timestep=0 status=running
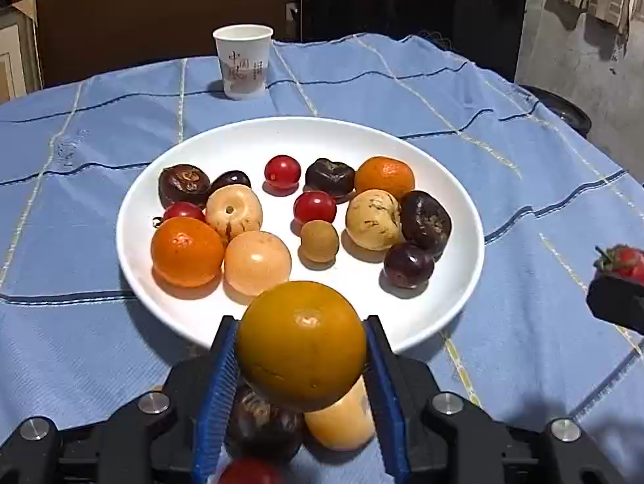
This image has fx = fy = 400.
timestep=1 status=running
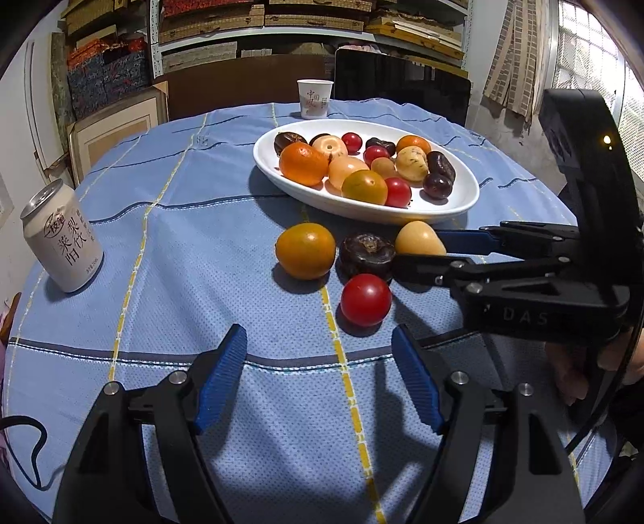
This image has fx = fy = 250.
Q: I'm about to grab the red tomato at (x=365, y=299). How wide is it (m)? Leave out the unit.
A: 0.030
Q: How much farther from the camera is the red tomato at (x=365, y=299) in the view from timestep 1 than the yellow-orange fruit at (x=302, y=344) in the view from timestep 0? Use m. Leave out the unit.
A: 0.040
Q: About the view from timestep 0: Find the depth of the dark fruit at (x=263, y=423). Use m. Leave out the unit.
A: 0.178
